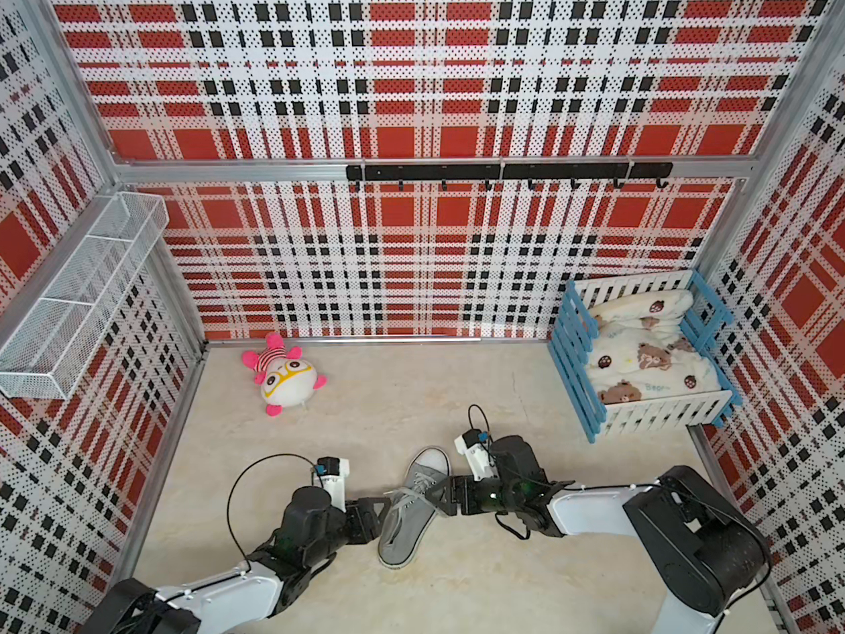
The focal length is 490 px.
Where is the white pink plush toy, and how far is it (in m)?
(284, 378), 1.061 m
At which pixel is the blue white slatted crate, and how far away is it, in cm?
(622, 420), 102.1 cm
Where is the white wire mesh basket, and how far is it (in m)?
(37, 362), 0.691 m
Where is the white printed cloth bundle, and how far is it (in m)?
(639, 349), 1.063 m
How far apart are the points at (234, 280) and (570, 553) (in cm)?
94.9
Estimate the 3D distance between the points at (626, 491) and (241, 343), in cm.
102.2
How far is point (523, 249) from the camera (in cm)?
109.6
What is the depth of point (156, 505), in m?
0.96
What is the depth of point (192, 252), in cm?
109.7
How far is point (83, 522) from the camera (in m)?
0.85
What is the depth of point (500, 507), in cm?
81.4
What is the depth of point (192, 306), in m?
1.21
